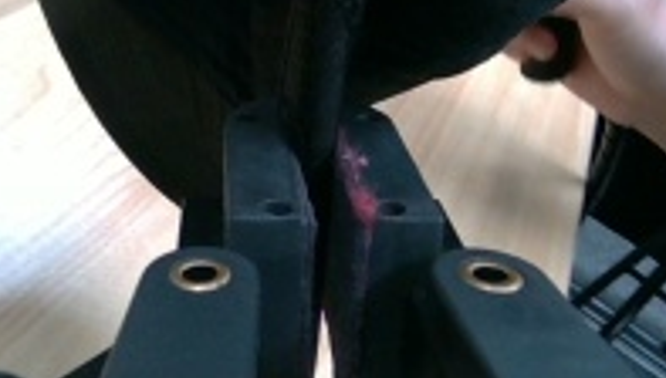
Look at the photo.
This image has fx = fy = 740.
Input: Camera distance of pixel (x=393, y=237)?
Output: 8.1 cm
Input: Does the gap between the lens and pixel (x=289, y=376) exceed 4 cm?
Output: yep
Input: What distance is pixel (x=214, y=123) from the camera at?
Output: 14.2 cm
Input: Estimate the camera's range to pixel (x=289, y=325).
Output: 8.4 cm
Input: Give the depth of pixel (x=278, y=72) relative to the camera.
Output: 11.0 cm
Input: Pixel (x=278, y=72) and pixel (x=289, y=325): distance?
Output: 4.2 cm
